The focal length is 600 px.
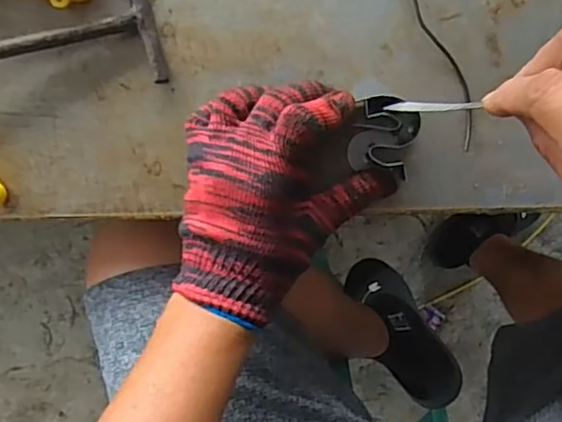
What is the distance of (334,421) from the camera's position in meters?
0.44

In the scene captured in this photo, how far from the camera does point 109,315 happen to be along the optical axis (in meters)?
0.46

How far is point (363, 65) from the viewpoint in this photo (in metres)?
0.40

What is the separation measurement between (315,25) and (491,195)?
164mm

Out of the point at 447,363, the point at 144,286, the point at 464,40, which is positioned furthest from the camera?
the point at 447,363

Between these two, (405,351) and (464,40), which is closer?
(464,40)

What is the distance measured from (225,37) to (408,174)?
0.15 m

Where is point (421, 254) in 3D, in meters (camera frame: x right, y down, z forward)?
(0.281, 0.086, 1.171)

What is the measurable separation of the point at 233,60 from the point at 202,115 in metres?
0.04

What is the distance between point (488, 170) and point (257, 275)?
0.569 ft

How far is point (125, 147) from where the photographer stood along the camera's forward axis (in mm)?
411

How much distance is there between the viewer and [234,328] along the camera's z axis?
0.36m

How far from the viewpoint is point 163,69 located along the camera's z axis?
397 millimetres

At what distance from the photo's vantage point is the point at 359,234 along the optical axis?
117.3 cm

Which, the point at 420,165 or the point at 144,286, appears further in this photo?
the point at 144,286

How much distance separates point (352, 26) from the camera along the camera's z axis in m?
0.39

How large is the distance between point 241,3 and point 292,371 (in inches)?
10.52

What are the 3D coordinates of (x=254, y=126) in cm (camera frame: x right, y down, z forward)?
(-1.4, -4.9, 35.4)

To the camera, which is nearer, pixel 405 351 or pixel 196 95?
pixel 196 95

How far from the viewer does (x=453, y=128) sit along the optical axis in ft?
1.30

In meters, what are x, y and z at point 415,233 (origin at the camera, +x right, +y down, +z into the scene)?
(0.270, 0.044, 1.169)

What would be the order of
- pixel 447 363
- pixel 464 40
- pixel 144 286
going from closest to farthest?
1. pixel 464 40
2. pixel 144 286
3. pixel 447 363

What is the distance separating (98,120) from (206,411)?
0.650ft
